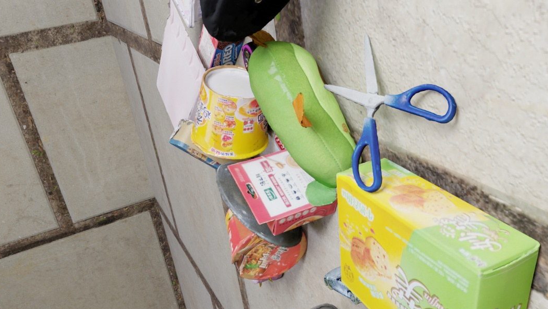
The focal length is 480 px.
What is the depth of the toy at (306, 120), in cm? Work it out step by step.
Edge pixels: (251, 37), (336, 197)
Real size parallel to the image plane ≈ 22.1 cm
Size in the image = sqrt((336 - 251)^2 + (197 - 37)^2) = 181 px
Distance from the camera = focal length * real size / size in the image = 480 * 22.1 / 181 = 58.6 cm
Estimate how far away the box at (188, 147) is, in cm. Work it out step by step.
Edge pixels: (179, 122), (239, 161)
Real size parallel to the image plane ≈ 14.0 cm
Size in the image = sqrt((239 - 179)^2 + (161 - 122)^2) = 72 px
Distance from the camera = focal length * real size / size in the image = 480 * 14.0 / 72 = 93.3 cm
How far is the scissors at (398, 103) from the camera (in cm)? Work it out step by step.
Edge pixels: (440, 87), (358, 187)
Real size parallel to the image plane ≈ 12.9 cm
Size in the image = sqrt((440 - 358)^2 + (187 - 87)^2) = 129 px
Distance from the camera = focal length * real size / size in the image = 480 * 12.9 / 129 = 48.0 cm
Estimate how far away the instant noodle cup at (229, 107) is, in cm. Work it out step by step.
Edge pixels: (229, 65), (229, 159)
Real size parallel to the image plane ≈ 15.7 cm
Size in the image = 159 - 65 = 94 px
Distance from the camera = focal length * real size / size in the image = 480 * 15.7 / 94 = 80.2 cm
